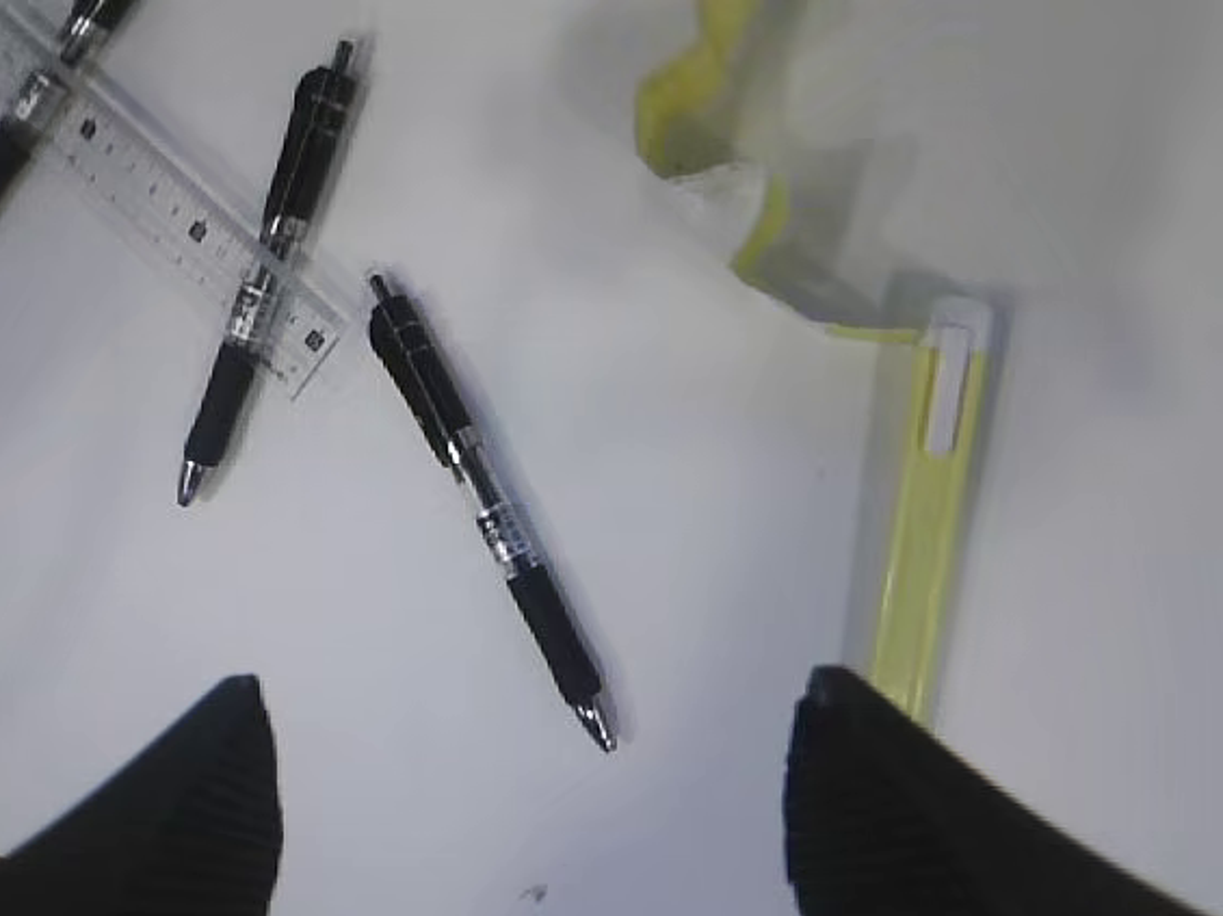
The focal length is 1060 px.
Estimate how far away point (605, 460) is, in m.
0.291
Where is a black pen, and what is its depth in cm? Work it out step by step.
Location: (403, 341)
Opposite edges: (372, 288), (611, 727)
Size in the image = sqrt((611 - 372)^2 + (727 - 288)^2) = 500 px
Physical size: about 14.1 cm
Distance from the camera = focal length * physical size / size in the image = 1060 * 14.1 / 500 = 29.9 cm
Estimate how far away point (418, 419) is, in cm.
30.0
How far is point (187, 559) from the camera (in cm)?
34.0
